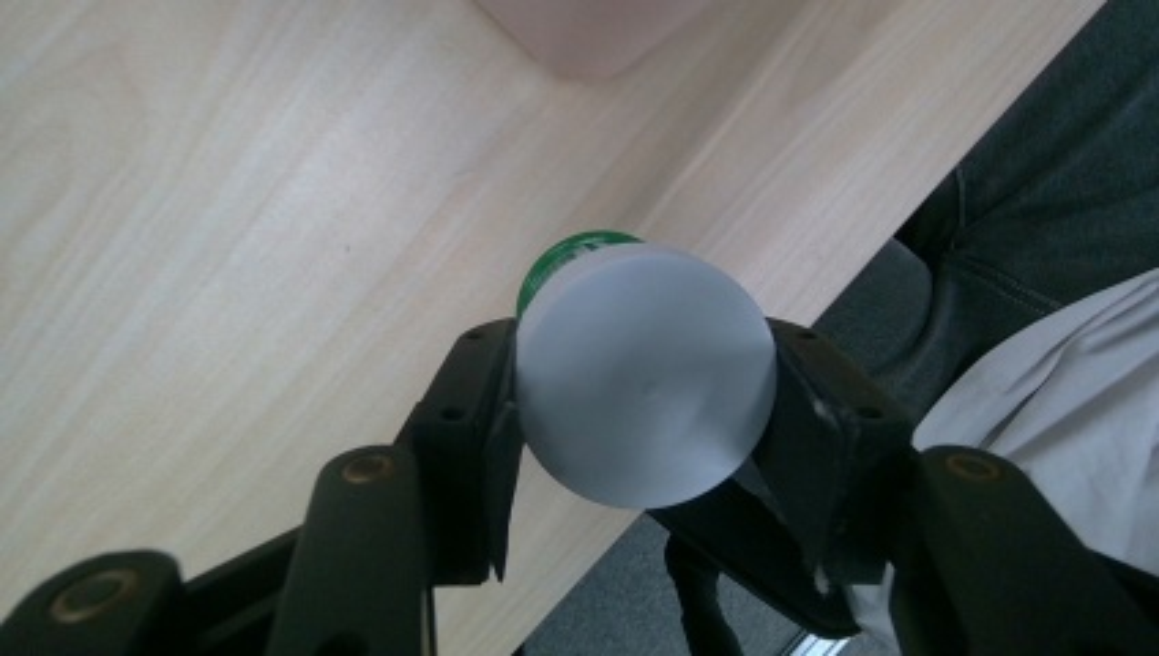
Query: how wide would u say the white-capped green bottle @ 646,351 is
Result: I'd say 0.039 m.
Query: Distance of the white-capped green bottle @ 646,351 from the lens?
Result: That's 0.089 m.
